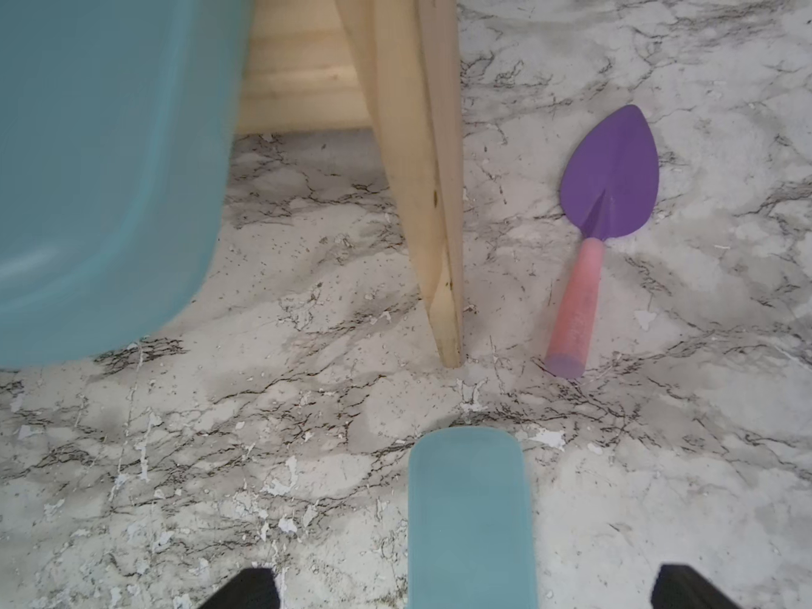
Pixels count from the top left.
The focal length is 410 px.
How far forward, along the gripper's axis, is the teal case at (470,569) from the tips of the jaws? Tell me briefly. Roughly 10.4 centimetres.
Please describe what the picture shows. The picture shows a small purple trowel with a pink handle and a teal rounded rectangular object on a marble-patterned surface, beside a wooden structure and a larger teal object, with two dark gripper tips at the bottom edge.
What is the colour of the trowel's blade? Purple
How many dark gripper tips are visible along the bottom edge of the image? Two dark gripper tips are visible.
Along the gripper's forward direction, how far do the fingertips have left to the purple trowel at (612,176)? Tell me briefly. Looks like 28.5 centimetres.
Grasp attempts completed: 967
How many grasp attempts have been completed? 967 grasp attempts
